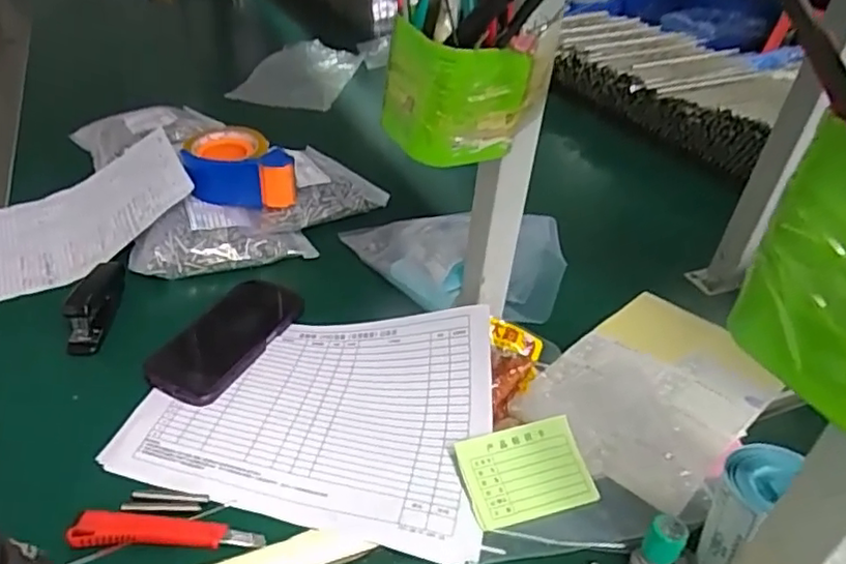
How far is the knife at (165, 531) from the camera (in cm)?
46.8
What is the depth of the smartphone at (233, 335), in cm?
63.7
